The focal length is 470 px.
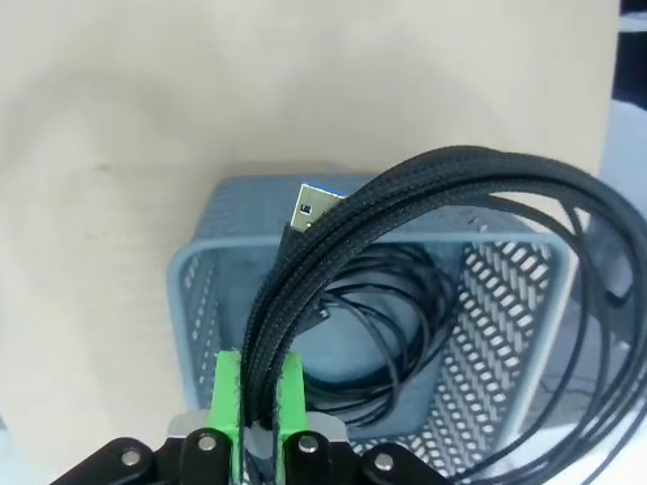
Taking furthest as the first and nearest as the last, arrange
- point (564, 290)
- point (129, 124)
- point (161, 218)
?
point (161, 218) > point (129, 124) > point (564, 290)

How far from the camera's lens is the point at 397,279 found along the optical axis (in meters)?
0.381

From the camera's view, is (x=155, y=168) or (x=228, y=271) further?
(x=228, y=271)

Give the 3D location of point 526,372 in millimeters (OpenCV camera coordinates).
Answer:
(137, 86, 291)

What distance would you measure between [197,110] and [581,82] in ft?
0.980

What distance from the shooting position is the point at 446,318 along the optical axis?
0.402 m

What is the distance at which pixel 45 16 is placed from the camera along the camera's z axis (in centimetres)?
26.3

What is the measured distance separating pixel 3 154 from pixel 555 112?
433 millimetres

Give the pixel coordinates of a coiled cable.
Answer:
(440, 304)

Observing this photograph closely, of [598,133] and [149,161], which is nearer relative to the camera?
[149,161]

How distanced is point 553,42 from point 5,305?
0.509 metres

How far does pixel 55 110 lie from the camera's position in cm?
29.4

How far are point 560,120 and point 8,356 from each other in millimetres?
540

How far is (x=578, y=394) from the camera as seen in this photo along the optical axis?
176.4 cm

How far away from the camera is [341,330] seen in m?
0.401

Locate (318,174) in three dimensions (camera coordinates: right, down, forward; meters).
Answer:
(-0.003, -0.050, 0.342)

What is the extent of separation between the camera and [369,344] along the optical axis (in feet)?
1.353

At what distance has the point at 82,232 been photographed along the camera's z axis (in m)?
0.338
